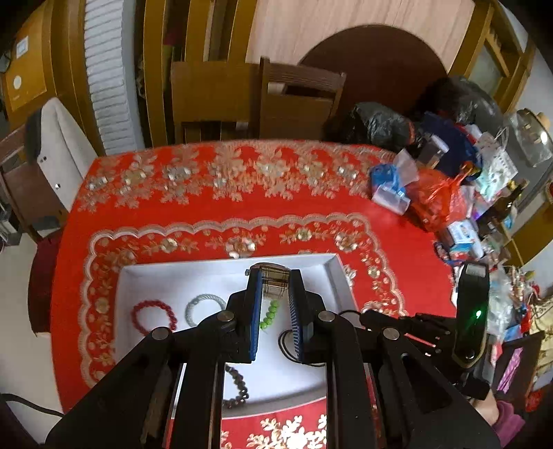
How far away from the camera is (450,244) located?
432 millimetres

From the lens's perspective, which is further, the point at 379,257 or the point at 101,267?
the point at 379,257

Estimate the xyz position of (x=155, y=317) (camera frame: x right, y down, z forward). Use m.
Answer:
(-0.166, 0.129, 0.246)

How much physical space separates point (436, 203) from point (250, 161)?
47.1 cm

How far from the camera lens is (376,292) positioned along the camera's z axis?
344 mm

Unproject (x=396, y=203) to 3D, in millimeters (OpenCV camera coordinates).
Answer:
(307, -57, 468)

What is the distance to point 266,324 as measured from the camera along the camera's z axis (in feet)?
0.90

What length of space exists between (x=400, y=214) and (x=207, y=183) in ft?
1.55

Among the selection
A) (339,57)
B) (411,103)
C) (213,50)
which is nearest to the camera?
(213,50)

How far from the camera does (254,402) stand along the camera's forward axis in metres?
0.21

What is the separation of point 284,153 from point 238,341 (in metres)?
0.51

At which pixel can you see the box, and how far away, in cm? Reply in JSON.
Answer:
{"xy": [145, 272], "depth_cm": 26.7}

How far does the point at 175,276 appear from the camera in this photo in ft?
0.94

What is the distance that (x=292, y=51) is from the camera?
0.77 metres

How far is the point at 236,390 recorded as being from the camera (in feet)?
0.70

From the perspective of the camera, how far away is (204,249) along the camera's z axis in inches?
12.94

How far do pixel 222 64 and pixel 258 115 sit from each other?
26.6cm

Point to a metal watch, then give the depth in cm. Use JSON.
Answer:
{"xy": [272, 282], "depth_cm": 12.8}

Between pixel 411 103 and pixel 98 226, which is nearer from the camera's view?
pixel 98 226
